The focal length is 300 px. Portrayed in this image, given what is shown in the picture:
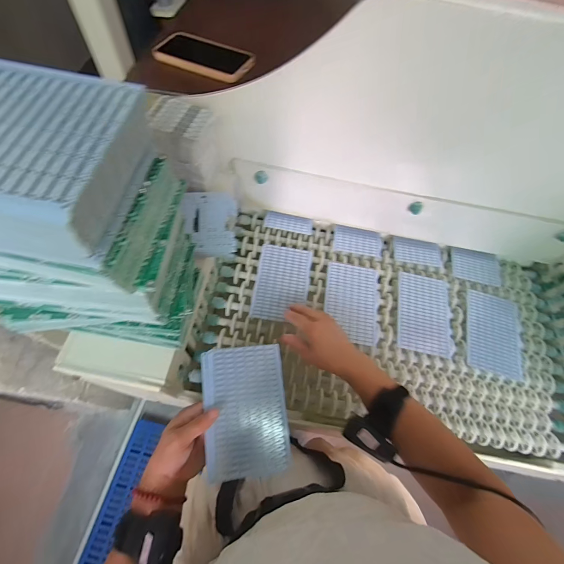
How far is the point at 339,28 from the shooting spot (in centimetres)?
37.5

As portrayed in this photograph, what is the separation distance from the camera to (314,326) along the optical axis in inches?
18.58

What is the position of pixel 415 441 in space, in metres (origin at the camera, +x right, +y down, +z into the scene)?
(0.176, 0.211, 0.399)

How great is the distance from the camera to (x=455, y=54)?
1.884 feet

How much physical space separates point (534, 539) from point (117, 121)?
0.486 meters

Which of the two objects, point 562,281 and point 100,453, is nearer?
point 562,281

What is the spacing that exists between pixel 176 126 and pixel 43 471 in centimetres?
162.3

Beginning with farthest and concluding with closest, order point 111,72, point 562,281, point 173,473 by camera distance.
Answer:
point 562,281 → point 111,72 → point 173,473

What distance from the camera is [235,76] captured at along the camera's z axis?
1.633 feet

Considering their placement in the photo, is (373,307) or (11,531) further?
(11,531)

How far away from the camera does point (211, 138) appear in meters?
0.488

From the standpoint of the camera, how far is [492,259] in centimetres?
66.7

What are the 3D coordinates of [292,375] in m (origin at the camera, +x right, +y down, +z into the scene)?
(0.018, 0.161, 0.524)

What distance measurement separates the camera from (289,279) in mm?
601

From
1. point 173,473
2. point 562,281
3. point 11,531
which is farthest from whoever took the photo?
point 11,531

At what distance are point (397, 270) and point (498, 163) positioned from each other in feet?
1.204

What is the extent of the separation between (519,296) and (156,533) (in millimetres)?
753

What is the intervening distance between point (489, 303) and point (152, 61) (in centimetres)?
76.4

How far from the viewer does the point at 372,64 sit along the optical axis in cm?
45.7

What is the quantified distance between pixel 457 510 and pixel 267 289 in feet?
1.366

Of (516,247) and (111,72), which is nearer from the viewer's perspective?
(111,72)

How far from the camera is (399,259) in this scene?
2.167ft

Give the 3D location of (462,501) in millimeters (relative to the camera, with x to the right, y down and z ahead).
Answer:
(206, 249, 343)
